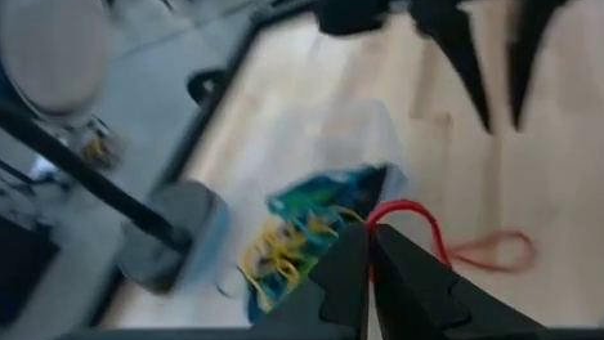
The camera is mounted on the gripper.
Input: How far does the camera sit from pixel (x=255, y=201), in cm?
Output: Approximately 45.5 centimetres.
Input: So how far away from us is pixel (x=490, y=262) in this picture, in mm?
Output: 276 millimetres or so.
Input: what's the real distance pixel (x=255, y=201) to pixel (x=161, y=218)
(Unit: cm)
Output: About 10.8 centimetres apart.
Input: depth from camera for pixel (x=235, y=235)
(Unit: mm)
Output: Close to 439 millimetres.
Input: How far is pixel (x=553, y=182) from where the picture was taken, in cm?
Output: It's 28.4 centimetres away.
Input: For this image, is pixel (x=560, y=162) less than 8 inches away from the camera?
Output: no
